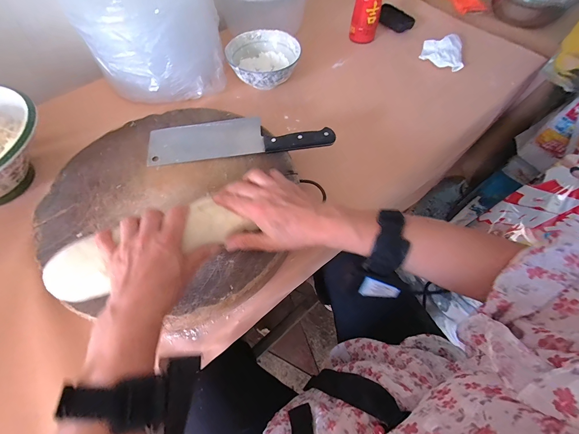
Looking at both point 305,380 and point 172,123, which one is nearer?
point 172,123

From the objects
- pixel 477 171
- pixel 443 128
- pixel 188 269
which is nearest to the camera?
pixel 188 269

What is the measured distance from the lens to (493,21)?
2.129ft

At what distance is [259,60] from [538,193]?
652 millimetres

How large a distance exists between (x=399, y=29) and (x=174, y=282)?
78.4 cm

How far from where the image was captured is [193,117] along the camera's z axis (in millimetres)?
461

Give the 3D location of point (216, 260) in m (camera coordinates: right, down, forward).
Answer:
(-0.092, 0.055, 0.338)

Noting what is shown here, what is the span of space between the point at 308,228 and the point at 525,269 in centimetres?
19.4

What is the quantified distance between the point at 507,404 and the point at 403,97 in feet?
2.145

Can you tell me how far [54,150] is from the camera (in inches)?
19.13

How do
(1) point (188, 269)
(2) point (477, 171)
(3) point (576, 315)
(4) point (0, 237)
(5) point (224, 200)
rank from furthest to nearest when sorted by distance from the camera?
(2) point (477, 171), (4) point (0, 237), (5) point (224, 200), (1) point (188, 269), (3) point (576, 315)

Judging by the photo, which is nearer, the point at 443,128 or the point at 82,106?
the point at 82,106

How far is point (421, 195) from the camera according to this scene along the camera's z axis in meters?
0.808

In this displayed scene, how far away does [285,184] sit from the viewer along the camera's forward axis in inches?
13.37

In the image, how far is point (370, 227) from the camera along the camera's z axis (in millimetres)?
289

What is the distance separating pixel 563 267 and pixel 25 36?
0.874 metres

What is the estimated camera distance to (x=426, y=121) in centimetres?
68.6

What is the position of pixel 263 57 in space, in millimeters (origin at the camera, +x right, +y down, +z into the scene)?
(-58, -348, 586)

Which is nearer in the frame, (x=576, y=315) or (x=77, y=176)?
(x=576, y=315)

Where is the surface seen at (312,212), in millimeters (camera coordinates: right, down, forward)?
(26, -5, 302)

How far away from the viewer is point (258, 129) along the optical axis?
43.6 centimetres

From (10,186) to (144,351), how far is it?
1.250ft

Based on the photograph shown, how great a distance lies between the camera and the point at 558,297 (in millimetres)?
208
